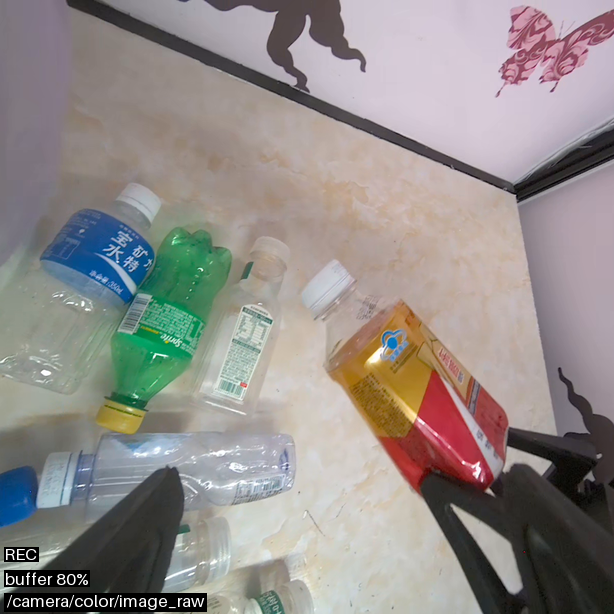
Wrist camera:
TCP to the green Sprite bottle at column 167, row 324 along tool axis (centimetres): 16.7
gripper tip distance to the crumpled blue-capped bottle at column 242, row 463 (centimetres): 22.3
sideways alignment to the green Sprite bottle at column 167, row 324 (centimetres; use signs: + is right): -13.1
